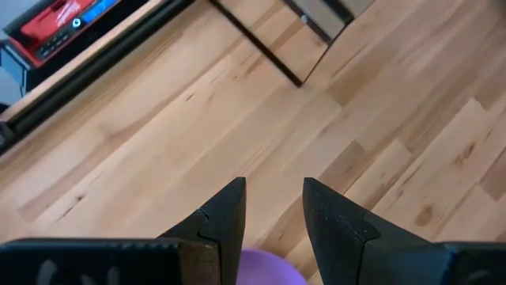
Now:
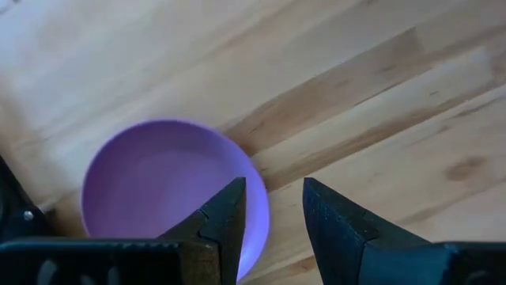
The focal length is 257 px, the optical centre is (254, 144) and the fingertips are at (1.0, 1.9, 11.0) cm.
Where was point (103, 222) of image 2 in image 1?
out of view
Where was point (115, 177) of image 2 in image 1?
out of view
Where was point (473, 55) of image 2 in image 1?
[395, 145]
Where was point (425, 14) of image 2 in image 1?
[358, 130]
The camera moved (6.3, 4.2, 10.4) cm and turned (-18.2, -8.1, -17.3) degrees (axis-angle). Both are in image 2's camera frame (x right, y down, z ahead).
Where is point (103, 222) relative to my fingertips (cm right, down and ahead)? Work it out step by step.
Match in image 1: out of view, so can't triangulate
Depth by eye ≈ 27.3 cm
Right of the camera ≈ -16.3 cm
Down from the camera ≈ 8.3 cm
Offset = (right, down, depth) − fingertips = (-16.3, 8.3, 27.3) − (1.0, 1.9, 11.0) = (-17.3, 6.4, 16.3) cm
Between the fingers? no
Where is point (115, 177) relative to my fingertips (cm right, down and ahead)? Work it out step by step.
Match in image 1: out of view, so can't triangulate
Depth by eye ≈ 26.7 cm
Right of the camera ≈ -14.6 cm
Down from the camera ≈ 3.5 cm
Offset = (right, down, depth) − fingertips = (-14.6, 3.5, 26.7) − (1.0, 1.9, 11.0) = (-15.6, 1.6, 15.7) cm
Between the fingers? no
